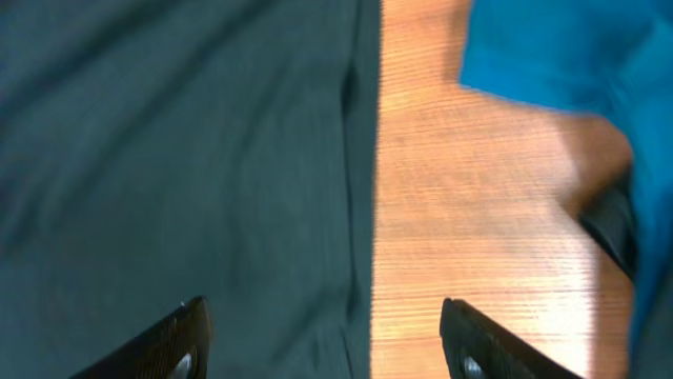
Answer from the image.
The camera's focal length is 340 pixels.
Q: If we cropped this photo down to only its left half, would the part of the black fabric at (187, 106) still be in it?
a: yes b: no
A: a
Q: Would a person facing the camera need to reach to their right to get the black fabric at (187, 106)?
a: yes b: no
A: a
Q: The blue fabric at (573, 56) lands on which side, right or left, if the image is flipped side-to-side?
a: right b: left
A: b
